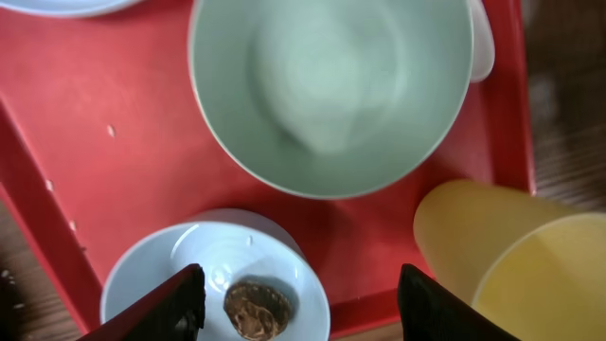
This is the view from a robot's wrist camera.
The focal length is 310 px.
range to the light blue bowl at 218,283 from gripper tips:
0.118 m.
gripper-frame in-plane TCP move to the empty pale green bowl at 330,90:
0.016 m to the right, then 0.037 m up.
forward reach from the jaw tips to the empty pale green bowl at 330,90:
0.107 m.
